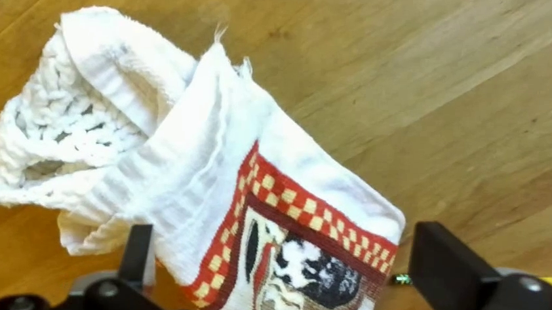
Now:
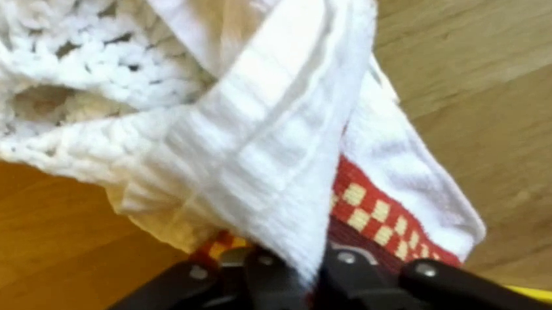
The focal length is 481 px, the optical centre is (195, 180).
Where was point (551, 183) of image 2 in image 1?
[460, 193]
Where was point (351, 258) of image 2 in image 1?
moved
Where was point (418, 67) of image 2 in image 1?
[340, 125]
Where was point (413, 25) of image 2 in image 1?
[329, 98]
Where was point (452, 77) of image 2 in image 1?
[365, 128]
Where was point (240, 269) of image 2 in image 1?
on the gripper
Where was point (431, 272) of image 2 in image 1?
on the gripper
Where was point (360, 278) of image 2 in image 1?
on the gripper
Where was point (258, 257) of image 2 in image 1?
on the gripper
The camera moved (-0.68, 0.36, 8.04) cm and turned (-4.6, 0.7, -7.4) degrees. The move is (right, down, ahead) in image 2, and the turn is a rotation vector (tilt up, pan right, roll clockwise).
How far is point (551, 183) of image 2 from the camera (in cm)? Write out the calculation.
Match in image 1: (460, 193)
Lens distortion: small
Corrected for the turn = (460, 193) rotated by (4.6, -0.7, 7.4) degrees = (451, 188)
Disparity in x = 451 - 551 = -100 px
Pixels from centre = 451 - 195 = 256 px
Depth = (focal length * move right - pixels from centre * move ahead) / disparity = (481 * (-0.68) - 256 * 8.04) / (-100) = (-327.08 - 2058.24) / (-100) = -2385.32 / (-100) = 23.9 cm
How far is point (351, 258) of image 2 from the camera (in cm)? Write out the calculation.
Match in image 1: it moved, so can't triangulate
Depth ~ 12.8 cm
